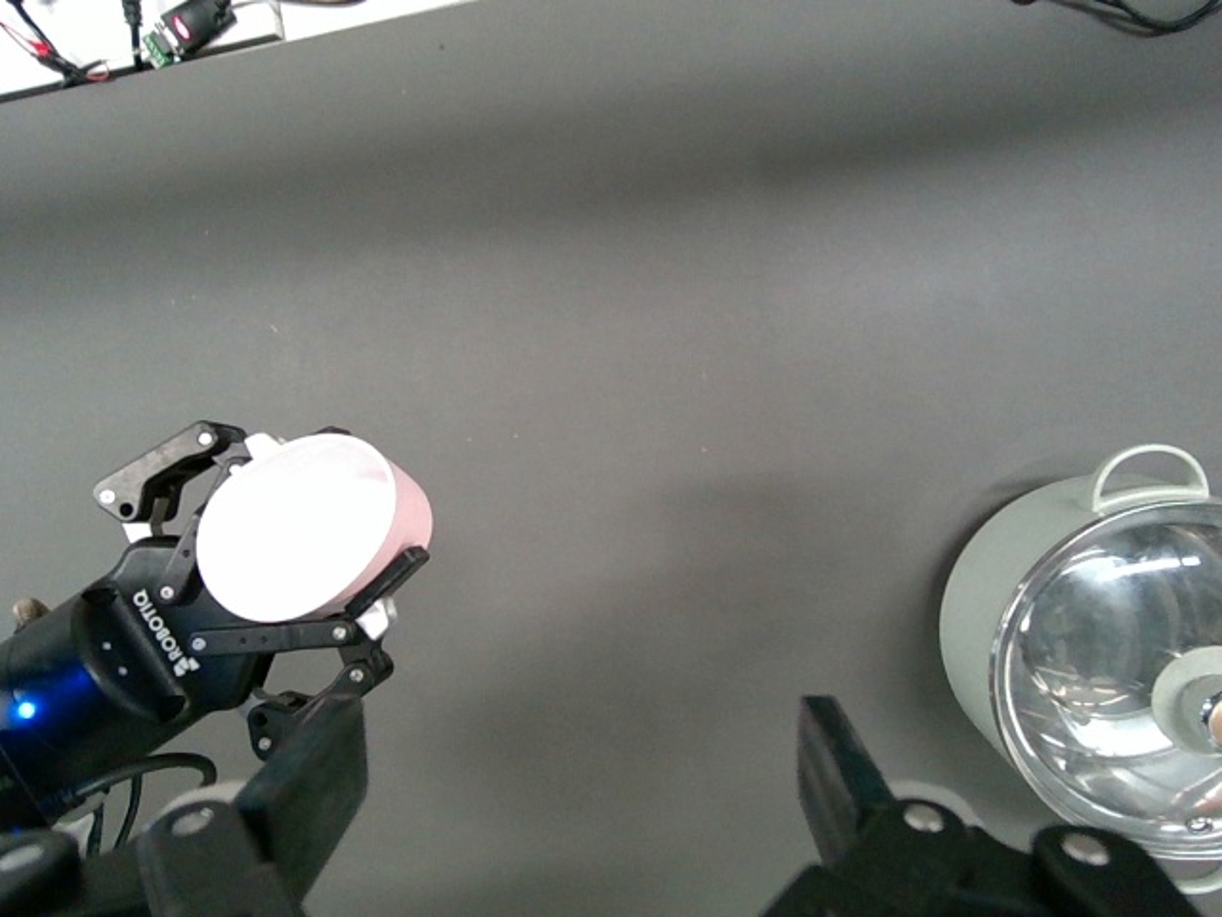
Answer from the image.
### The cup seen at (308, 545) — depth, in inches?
12.3in.

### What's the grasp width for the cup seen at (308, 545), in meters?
0.098m.

